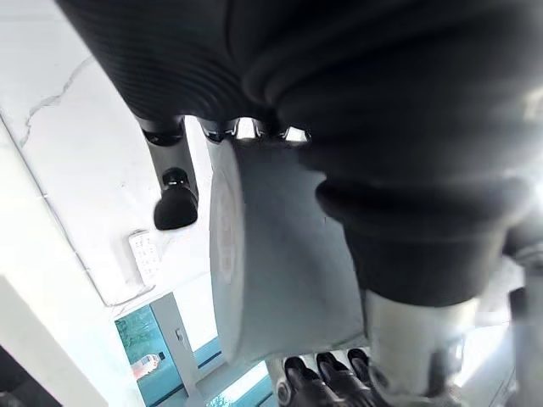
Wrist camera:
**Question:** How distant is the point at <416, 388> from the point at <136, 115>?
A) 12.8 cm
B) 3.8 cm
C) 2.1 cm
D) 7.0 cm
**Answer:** A

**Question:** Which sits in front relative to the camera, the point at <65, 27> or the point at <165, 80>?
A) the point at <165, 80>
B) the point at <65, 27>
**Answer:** A

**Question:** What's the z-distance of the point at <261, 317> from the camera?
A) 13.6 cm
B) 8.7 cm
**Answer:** B

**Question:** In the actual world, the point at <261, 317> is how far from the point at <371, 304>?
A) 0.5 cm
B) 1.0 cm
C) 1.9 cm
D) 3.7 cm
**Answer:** D

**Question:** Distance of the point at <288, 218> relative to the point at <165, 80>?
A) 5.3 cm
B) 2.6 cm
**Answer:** A

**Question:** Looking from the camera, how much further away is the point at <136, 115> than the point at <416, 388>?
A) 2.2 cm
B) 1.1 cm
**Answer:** A

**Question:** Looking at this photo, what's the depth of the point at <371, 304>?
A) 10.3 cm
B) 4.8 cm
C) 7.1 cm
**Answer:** C

